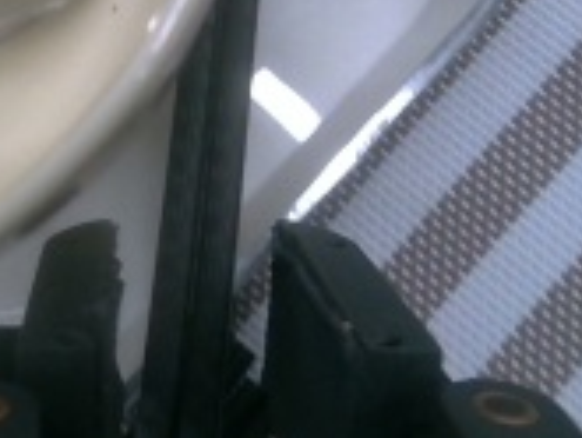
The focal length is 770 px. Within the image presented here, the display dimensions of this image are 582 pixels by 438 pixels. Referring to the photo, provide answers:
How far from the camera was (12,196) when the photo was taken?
6.5 cm

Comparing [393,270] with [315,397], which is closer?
[315,397]

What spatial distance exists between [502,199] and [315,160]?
0.103 ft

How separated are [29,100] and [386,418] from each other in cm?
8.0

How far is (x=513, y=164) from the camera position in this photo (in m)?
0.140

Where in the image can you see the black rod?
[202, 249]

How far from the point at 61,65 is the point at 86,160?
63 millimetres

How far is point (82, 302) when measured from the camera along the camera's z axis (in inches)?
3.05

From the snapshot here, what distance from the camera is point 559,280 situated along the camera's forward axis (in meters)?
0.138

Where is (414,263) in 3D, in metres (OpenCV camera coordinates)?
(0.020, 0.007, 0.137)

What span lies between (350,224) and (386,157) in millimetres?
13

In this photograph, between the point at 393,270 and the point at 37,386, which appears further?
the point at 393,270

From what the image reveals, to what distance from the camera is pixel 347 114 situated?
0.447ft

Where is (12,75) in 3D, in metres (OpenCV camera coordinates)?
(-0.046, -0.024, 0.122)

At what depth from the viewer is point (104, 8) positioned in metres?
0.122

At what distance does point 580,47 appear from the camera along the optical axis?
0.143m

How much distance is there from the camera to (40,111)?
122mm
